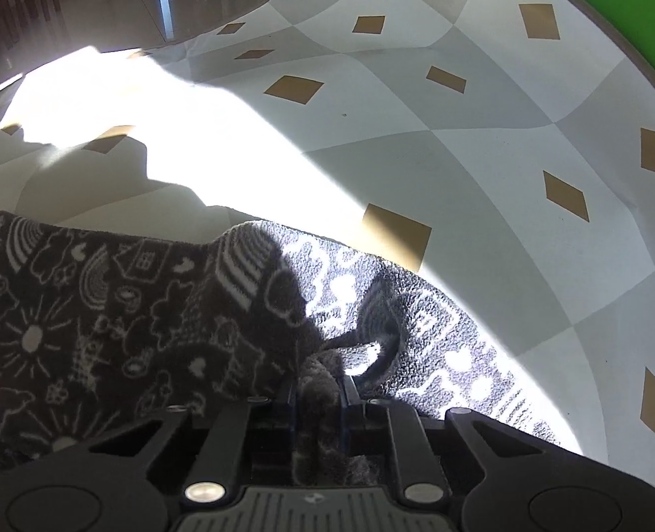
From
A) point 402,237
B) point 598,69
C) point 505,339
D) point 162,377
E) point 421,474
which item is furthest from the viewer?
point 598,69

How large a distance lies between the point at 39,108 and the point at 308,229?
0.44 metres

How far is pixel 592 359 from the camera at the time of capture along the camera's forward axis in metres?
0.18

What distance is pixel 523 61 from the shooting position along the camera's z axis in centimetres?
32.5

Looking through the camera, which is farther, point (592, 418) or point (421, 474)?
point (592, 418)

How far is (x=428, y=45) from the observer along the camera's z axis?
0.40m

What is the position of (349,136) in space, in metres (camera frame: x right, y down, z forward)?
(0.016, -0.096, 0.267)

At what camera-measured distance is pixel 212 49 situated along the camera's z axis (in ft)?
1.54

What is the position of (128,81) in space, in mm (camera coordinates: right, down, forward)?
(-264, -256, 411)

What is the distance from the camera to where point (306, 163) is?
0.25m

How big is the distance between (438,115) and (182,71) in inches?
12.96

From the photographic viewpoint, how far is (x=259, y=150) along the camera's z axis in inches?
9.98

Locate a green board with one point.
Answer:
[626, 13]

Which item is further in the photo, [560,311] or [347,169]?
[347,169]

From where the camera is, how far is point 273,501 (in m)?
0.05

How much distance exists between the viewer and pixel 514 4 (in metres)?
0.30

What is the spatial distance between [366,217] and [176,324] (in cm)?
12.4

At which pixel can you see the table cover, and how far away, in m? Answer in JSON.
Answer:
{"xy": [486, 158], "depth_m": 0.267}

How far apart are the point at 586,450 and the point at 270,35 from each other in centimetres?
59.1
